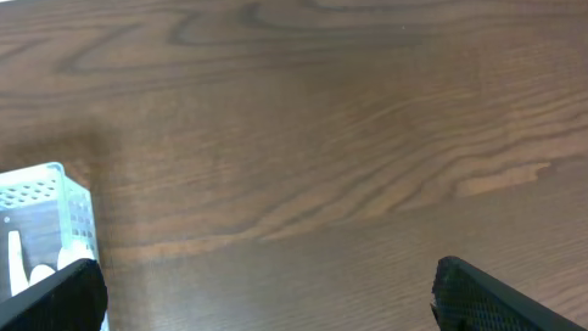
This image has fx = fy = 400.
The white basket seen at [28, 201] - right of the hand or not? No
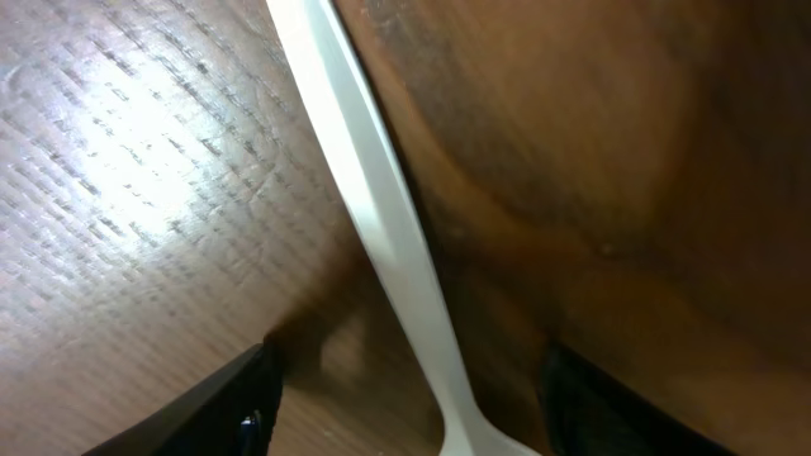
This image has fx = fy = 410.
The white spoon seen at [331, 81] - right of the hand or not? No
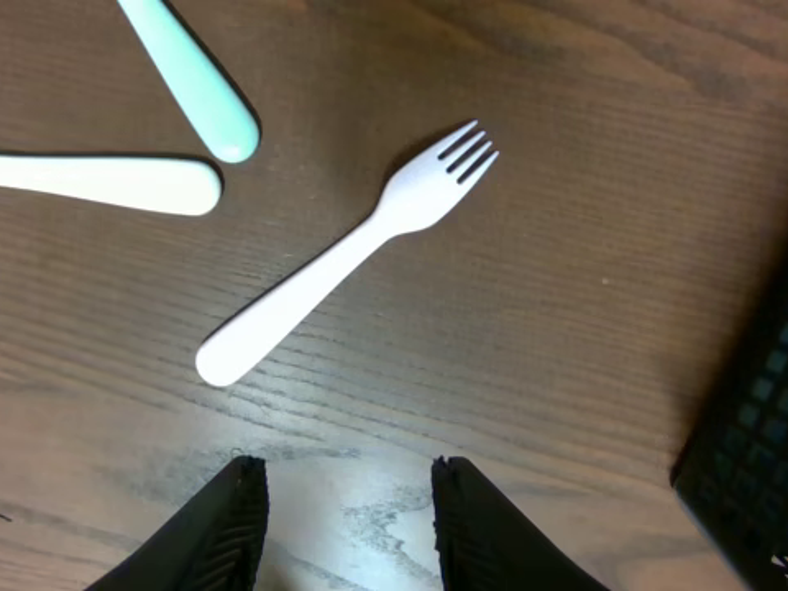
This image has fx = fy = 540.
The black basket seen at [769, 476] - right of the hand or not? Yes
